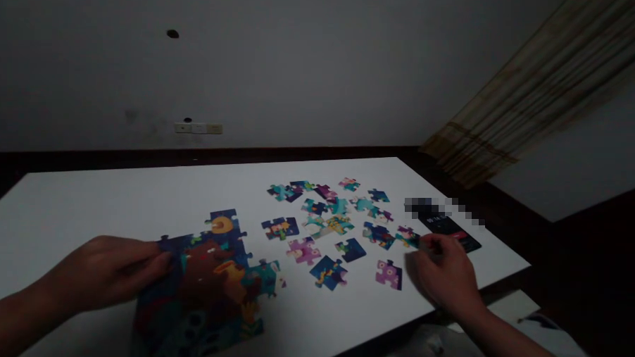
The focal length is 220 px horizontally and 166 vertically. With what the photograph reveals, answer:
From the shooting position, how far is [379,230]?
1.546 ft

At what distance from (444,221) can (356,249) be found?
0.823 ft

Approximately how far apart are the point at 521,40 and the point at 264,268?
7.442 ft

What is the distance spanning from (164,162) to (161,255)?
1.21 metres

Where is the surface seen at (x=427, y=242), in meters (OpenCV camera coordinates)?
(0.201, 0.151, 0.436)

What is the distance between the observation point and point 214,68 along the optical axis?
3.819ft

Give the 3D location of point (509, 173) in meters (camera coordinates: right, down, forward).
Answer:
(1.446, -0.067, 1.715)

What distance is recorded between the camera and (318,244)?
0.41 meters

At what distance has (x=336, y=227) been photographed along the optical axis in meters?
0.45

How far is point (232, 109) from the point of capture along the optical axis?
1316mm

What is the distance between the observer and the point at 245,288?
0.33 metres

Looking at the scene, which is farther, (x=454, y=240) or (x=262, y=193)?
(x=262, y=193)

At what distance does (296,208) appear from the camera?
1.529 ft

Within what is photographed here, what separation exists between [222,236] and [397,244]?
0.33 metres

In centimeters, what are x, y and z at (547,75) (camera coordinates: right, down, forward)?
(145.9, -86.9, 133.6)

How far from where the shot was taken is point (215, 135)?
130.6 centimetres

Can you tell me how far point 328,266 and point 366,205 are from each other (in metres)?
0.20

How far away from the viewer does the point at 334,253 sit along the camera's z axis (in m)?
0.41

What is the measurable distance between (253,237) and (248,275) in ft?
0.23
